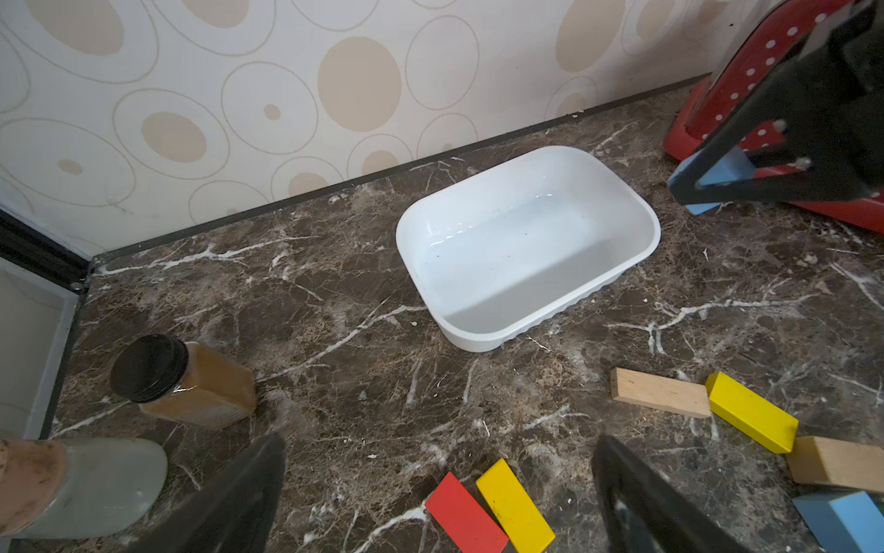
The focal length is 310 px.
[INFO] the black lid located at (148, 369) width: 4.4 cm
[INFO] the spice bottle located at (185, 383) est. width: 5.8 cm
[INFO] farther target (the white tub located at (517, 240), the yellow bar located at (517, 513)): the white tub
